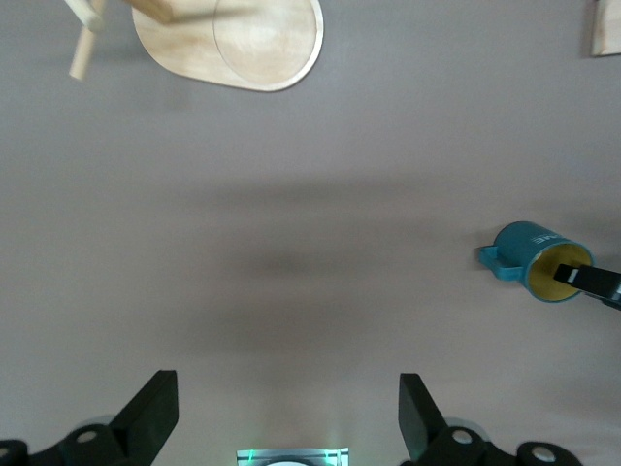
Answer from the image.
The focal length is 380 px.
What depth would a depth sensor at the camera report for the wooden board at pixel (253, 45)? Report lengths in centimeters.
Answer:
approximately 44.0 centimetres
